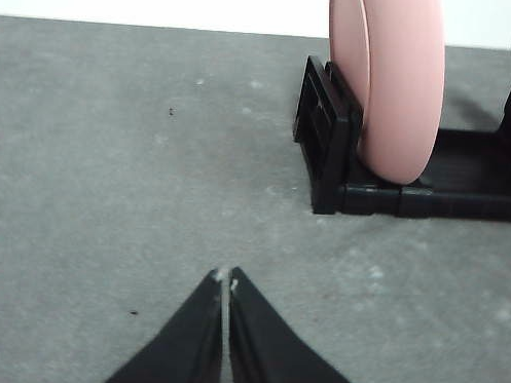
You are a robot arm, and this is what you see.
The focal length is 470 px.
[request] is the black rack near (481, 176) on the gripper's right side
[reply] yes
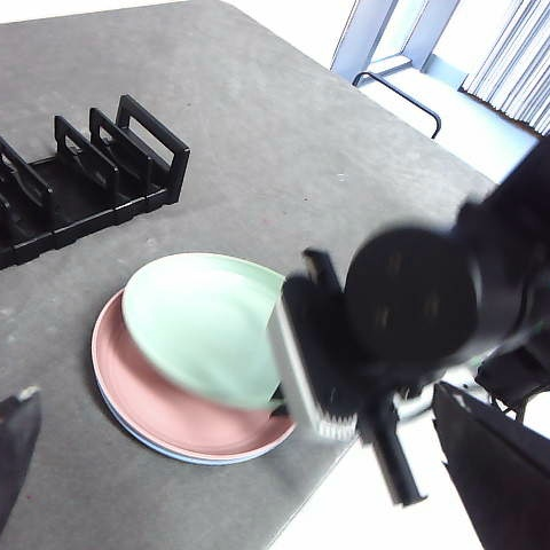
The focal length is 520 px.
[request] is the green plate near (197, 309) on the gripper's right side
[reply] no
